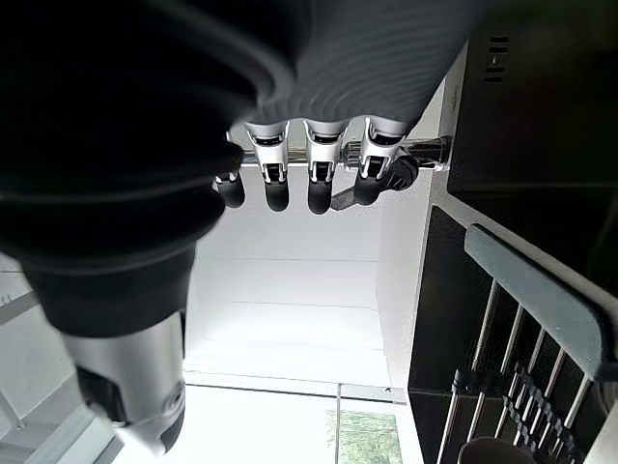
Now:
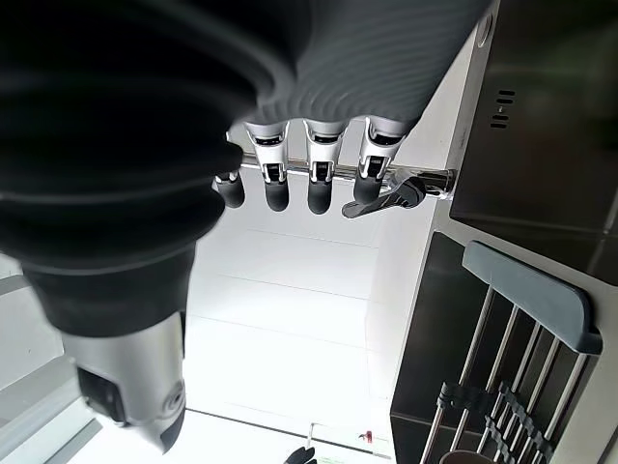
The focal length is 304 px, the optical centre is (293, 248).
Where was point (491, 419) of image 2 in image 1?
[509, 398]
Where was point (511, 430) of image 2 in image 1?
[530, 413]
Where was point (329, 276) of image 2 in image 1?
[337, 241]
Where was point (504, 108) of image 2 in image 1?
[498, 58]
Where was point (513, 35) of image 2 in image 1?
out of view
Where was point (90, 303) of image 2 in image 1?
on the gripper
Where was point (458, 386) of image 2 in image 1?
[471, 372]
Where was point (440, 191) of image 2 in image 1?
[435, 163]
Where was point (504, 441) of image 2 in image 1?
[523, 423]
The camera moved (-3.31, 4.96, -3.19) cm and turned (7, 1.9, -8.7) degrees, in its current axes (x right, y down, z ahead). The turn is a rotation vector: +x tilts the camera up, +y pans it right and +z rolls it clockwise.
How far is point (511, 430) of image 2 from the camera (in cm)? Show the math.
Same point in image 1: (530, 413)
Lens distortion: small
Without the rotation = (530, 413) rotated by (-7, -1.9, 8.7) degrees = (502, 496)
Disparity in y = 496 - 430 = 66 px
Pixels from centre = 496 - 248 = 248 px
Depth = (focal length × move down - pixels from centre × move ahead) / disparity = (304 × 4.96 - 248 × (-3.19)) / 66 = (1507.84 - (-791.12)) / 66 = 2298.96 / 66 = 34.8 cm
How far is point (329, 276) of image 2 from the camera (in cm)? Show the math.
Same point in image 1: (337, 241)
Lens distortion: small
Without the rotation = (337, 241) rotated by (-7, -1.9, 8.7) degrees = (325, 284)
Disparity in y = 284 - 276 = 8 px, too small to triangulate
Estimated depth ≈ 195.9 cm
